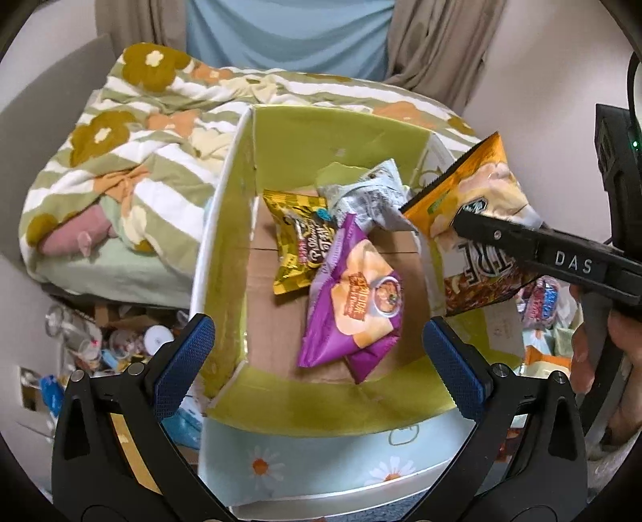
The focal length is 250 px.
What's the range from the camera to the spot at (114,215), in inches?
Close to 18.3 inches.
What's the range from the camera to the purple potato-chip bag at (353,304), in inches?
Close to 7.5 inches.
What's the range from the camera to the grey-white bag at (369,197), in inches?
Close to 10.8 inches.
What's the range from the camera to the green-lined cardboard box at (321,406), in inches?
Close to 6.4 inches.
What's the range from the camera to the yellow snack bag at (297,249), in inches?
Close to 9.9 inches.
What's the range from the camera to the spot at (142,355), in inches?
Close to 28.9 inches.
